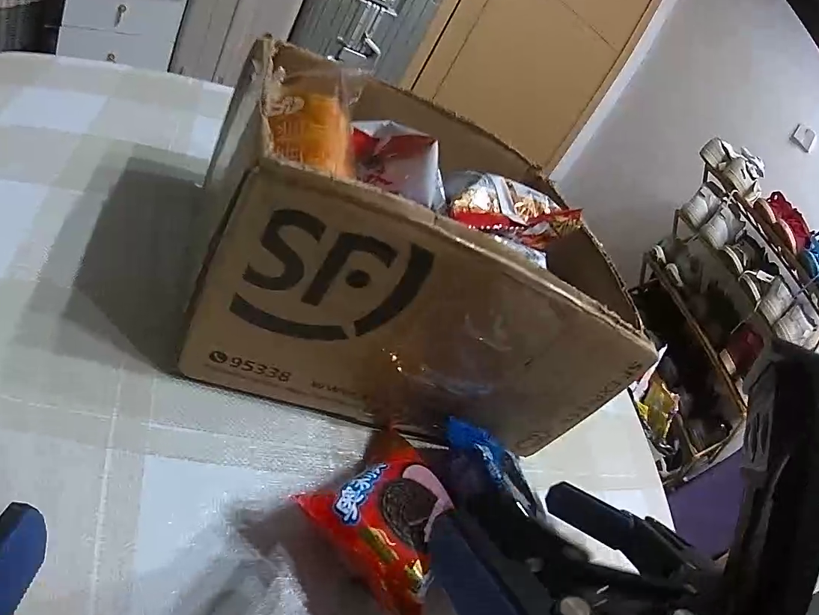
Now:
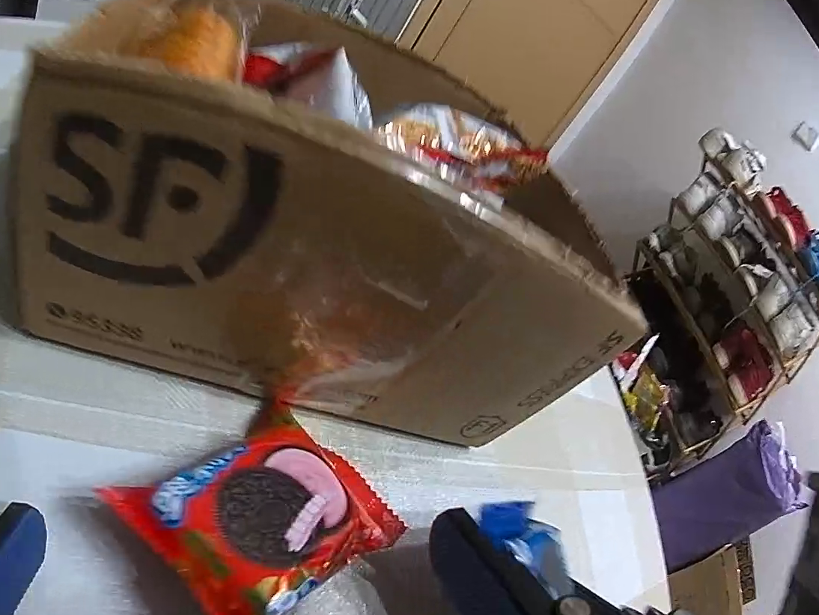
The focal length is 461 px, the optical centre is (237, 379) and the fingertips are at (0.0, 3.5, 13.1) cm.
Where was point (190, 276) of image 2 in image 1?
[346, 333]
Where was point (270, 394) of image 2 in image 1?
[381, 421]
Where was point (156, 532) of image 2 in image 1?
[340, 529]
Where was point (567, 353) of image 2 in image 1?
[600, 379]
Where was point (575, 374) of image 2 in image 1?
[604, 395]
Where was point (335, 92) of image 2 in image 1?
[427, 174]
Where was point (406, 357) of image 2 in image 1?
[487, 390]
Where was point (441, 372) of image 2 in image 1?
[510, 400]
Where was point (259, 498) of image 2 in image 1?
[405, 500]
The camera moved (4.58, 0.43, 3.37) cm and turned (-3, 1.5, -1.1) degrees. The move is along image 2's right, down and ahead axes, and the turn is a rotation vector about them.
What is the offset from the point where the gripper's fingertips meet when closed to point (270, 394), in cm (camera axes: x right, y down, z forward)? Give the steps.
Match in image 1: (381, 421)
Lens distortion: small
With the camera's turn undone = (381, 421) rotated by (3, -1.5, 1.1) degrees = (367, 399)
Disparity in x = 367 − 270 = 97 px
Pixels from centre = 367 − 237 = 130 px
Depth = (focal length × move right − pixels from centre × move ahead) ÷ disparity = (461 × 4.58 − 130 × 3.37) ÷ 97 = (2111.38 − 438.1) ÷ 97 = 1673.28 ÷ 97 = 17.3 cm
Right of the camera = (x − centre x) × depth ÷ focal length = (270 − 237) × 17.3 ÷ 461 = 1.2 cm
Down from the camera = (y − centre y) × depth ÷ focal length = (394 − 379) × 17.3 ÷ 461 = 0.6 cm
Offset = (right, down, depth) − fingertips = (1.2, 0.6, 17.3) − (0.0, 3.5, 13.1) = (1.2, -2.9, 4.2) cm
Is that point where the fingertips would close? no
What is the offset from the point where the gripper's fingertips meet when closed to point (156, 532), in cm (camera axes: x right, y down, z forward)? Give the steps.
Match in image 1: (340, 529)
Lens distortion: small
With the camera's turn undone = (340, 529) rotated by (3, -1.5, 1.1) degrees = (323, 504)
Disparity in x = 323 − 156 = 167 px
Pixels from centre = 323 − 237 = 86 px
Depth = (focal length × move right − pixels from centre × move ahead) ÷ disparity = (461 × 4.58 − 86 × 3.37) ÷ 167 = (2111.38 − 289.82) ÷ 167 = 1821.56 ÷ 167 = 10.9 cm
Right of the camera ≈ -2.0 cm
Down from the camera ≈ 3.8 cm
Offset = (right, down, depth) − fingertips = (-2.0, 3.8, 10.9) − (0.0, 3.5, 13.1) = (-2.0, 0.3, -2.2) cm
Is that point where the fingertips would close? maybe
